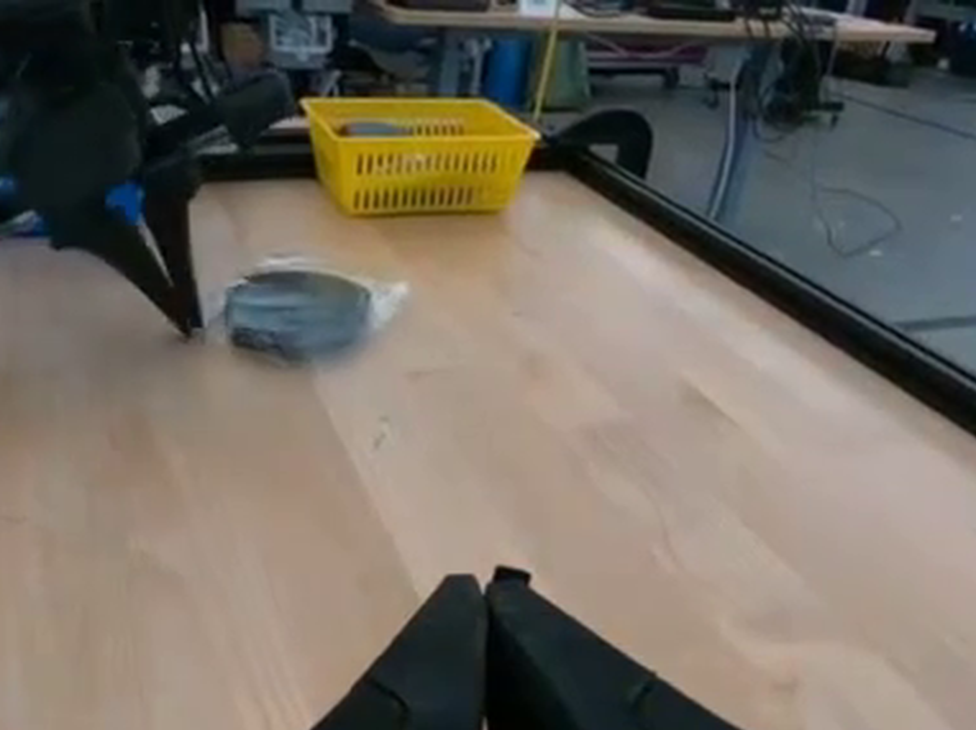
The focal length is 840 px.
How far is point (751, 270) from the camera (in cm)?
54.6
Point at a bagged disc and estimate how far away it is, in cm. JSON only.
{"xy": [303, 308], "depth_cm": 44.8}
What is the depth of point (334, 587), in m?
0.290
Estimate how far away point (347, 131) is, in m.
0.614
